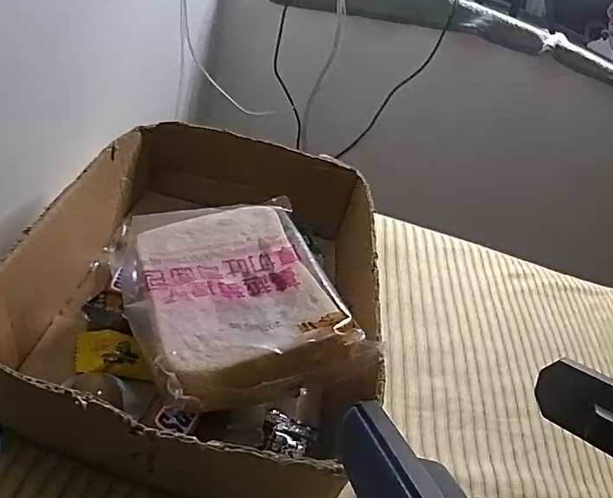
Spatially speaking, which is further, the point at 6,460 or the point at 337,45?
the point at 337,45

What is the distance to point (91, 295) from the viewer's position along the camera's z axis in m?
0.289

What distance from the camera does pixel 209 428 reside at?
0.226 meters

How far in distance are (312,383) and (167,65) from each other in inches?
17.14

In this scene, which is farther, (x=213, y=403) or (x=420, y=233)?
(x=420, y=233)

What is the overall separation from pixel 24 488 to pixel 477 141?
74.0 cm

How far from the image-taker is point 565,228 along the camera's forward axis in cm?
81.8

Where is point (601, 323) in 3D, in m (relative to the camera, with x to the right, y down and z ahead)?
(0.278, 0.063, 0.436)

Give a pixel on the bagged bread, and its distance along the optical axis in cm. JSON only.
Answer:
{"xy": [233, 297], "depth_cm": 23.1}

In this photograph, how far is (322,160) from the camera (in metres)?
0.386

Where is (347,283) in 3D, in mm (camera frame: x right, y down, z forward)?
(26, 21, 331)

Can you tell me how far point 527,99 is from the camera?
72.3 centimetres

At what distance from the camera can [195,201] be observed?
40.4cm

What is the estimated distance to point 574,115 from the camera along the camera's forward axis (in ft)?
2.377

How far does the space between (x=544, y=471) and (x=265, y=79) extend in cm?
63.2

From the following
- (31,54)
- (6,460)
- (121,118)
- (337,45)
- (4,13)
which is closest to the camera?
(6,460)

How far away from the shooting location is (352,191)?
39.2 cm

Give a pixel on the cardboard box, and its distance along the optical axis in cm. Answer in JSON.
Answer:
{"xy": [180, 469], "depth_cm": 18.0}

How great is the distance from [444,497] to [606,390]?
2.90 inches
